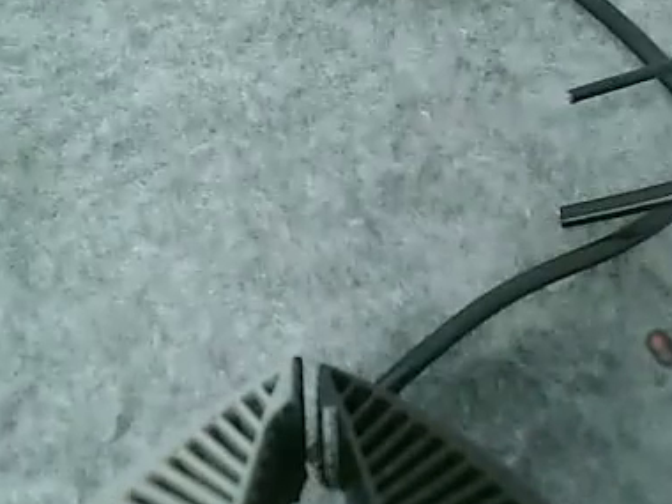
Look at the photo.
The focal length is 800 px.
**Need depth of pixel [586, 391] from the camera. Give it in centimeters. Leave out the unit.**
17.6

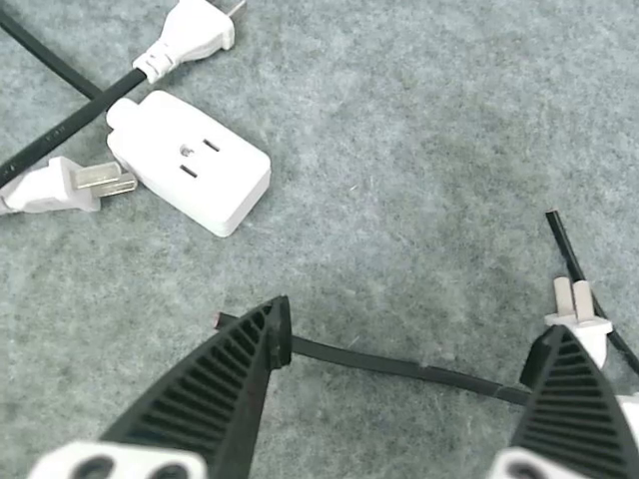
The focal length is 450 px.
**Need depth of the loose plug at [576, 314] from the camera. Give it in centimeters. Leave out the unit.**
17.3

